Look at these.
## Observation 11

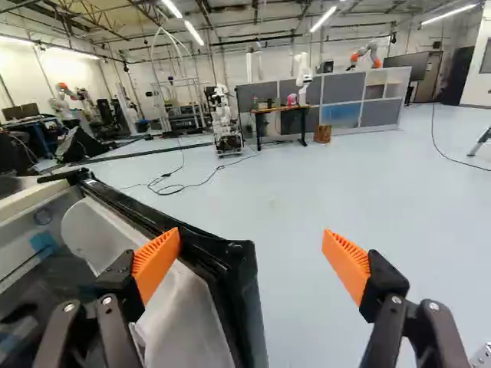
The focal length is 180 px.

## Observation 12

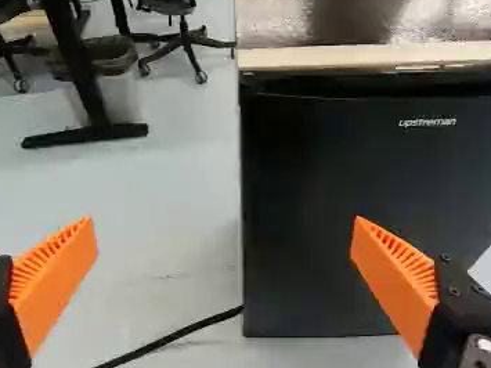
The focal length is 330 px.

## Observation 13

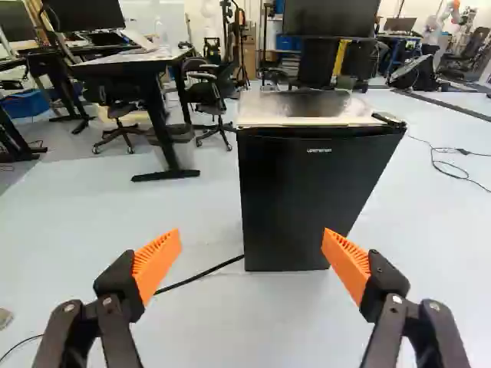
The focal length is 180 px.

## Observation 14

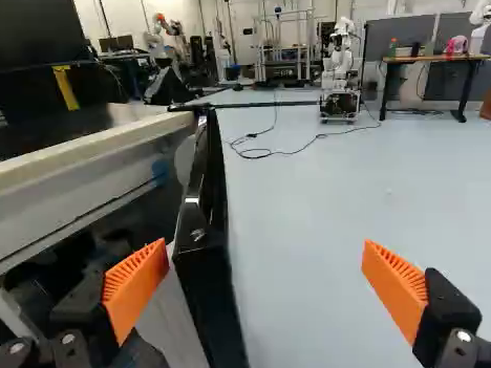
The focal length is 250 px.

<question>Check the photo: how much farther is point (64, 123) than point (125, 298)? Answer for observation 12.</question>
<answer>55 cm.</answer>
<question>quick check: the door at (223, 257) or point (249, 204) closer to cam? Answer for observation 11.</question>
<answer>The door at (223, 257).</answer>
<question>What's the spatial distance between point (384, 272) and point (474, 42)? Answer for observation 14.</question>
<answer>411 cm.</answer>
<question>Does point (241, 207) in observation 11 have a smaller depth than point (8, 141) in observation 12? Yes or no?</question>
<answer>No.</answer>
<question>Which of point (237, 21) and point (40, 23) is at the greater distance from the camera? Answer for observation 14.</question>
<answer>Point (237, 21).</answer>
